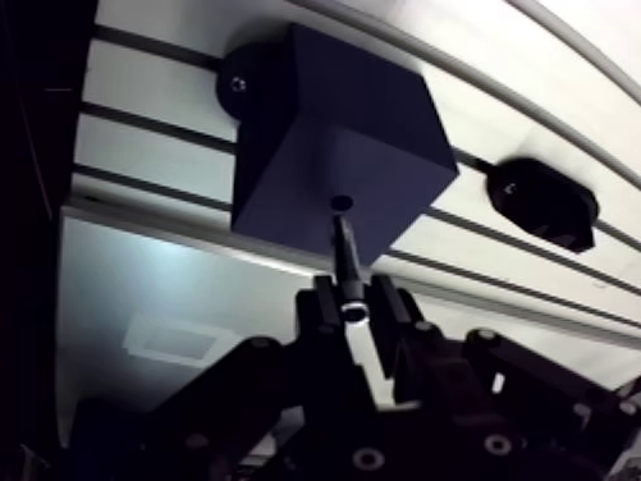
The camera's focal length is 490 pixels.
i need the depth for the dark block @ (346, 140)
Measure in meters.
0.182 meters
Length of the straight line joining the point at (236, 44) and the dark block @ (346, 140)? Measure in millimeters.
82 millimeters
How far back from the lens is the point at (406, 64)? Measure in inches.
9.2 inches
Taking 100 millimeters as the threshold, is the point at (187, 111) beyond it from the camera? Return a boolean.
true
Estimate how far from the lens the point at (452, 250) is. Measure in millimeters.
363 millimeters
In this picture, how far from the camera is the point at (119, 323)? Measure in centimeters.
40.4 centimeters
